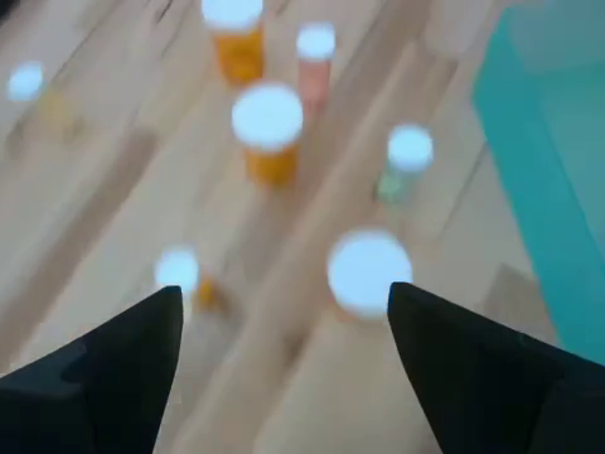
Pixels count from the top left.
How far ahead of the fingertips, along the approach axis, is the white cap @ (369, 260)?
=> Approx. 11.1 centimetres.
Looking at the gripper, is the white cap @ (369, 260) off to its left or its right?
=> That's right.
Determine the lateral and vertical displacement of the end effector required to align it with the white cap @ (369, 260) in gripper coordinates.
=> Shift 5.8 centimetres right and 3.7 centimetres down.
